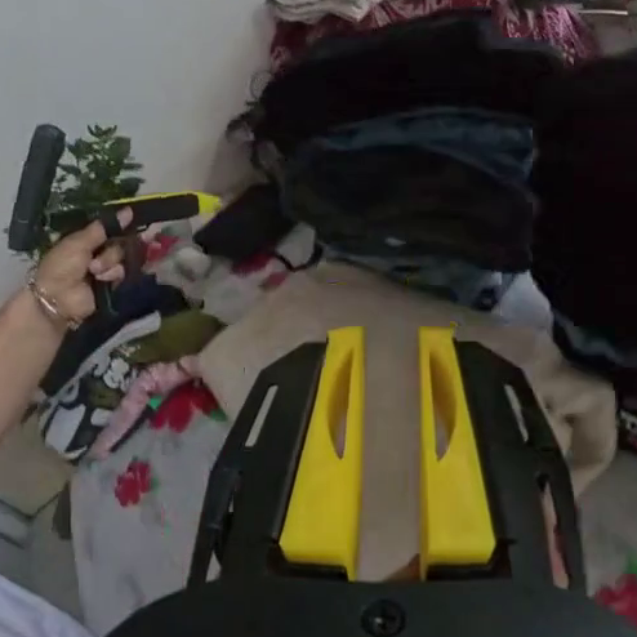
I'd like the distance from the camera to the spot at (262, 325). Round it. Estimated at 0.57 metres.
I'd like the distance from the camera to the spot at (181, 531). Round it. Estimated at 0.41 metres.
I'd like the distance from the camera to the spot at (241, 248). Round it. Estimated at 0.89 metres.
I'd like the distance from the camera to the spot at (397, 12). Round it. Estimated at 0.65 metres.
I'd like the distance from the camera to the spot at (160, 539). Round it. Estimated at 0.41 metres.
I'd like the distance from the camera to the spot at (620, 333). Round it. Estimated at 0.18 metres.
